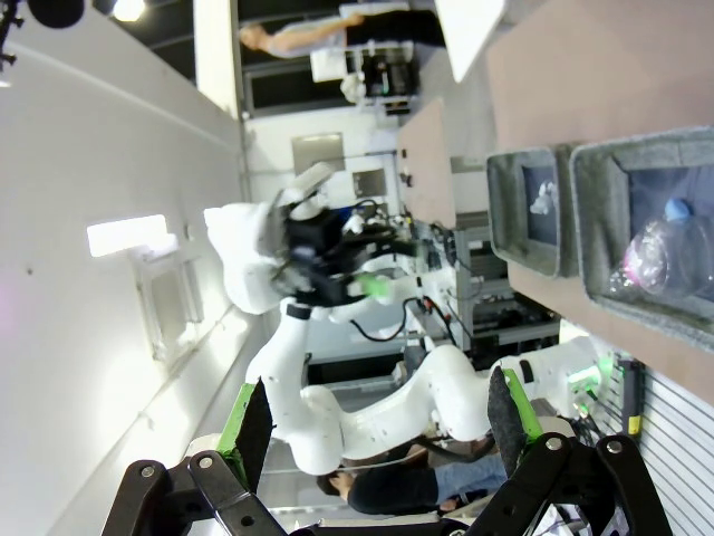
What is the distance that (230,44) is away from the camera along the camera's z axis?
5026 mm

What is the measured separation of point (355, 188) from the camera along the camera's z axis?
6.028 m

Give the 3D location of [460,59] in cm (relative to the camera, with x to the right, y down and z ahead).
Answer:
(40.1, -83.6, 140.9)

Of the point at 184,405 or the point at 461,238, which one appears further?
the point at 184,405

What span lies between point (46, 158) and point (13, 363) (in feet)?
3.240

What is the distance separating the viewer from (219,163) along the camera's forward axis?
4523 mm

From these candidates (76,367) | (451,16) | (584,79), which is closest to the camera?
(584,79)

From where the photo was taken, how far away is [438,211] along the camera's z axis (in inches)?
78.89

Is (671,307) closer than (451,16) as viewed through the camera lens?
Yes

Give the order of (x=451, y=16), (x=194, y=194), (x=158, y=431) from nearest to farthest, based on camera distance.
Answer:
(x=451, y=16) < (x=158, y=431) < (x=194, y=194)

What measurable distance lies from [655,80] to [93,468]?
236.0cm

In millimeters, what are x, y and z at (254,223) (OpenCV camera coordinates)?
(-135, -68, 532)

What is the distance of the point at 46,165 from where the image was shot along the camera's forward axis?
5.030 ft

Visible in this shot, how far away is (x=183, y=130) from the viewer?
3.442m

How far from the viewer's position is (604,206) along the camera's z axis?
51.8 centimetres

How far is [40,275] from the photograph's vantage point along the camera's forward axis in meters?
1.465

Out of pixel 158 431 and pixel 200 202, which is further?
pixel 200 202

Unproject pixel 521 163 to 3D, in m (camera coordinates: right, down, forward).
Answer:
(0.351, -0.238, 0.806)

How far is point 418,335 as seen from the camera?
8.621 feet

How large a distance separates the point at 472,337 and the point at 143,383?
6.376 ft

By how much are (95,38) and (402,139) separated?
212.2 centimetres

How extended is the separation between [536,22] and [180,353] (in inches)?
117.67

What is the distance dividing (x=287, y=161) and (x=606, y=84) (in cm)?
570.2
